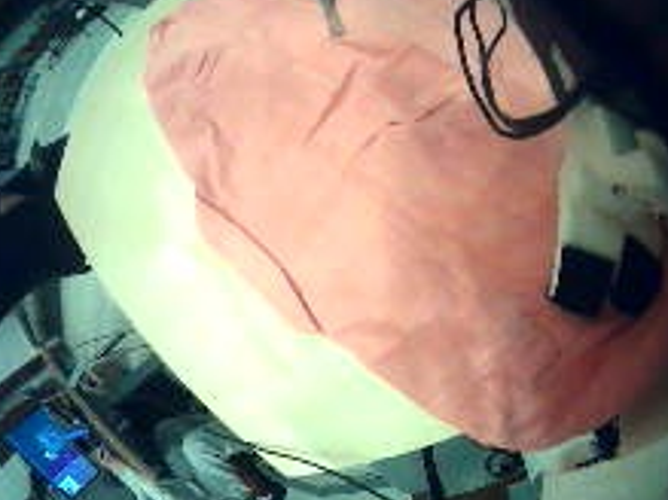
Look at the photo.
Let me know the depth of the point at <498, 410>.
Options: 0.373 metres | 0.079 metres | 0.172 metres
0.172 metres
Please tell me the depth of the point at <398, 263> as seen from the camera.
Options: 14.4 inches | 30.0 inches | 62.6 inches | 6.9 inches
6.9 inches
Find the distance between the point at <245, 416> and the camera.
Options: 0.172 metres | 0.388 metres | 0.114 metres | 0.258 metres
0.258 metres
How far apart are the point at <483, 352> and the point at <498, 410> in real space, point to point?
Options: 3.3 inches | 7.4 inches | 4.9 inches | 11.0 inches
3.3 inches
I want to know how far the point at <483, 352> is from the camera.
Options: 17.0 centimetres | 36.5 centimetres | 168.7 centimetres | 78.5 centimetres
17.0 centimetres
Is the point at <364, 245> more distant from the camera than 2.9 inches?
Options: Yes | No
Yes
